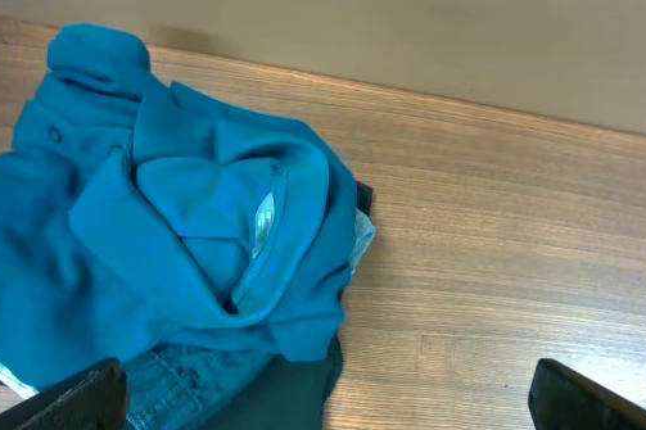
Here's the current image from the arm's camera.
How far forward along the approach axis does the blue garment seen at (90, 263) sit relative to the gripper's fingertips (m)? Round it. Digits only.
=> 0.17
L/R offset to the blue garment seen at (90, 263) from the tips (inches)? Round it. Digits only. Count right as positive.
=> -6
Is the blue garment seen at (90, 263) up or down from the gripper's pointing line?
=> down
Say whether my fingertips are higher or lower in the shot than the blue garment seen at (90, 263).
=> lower
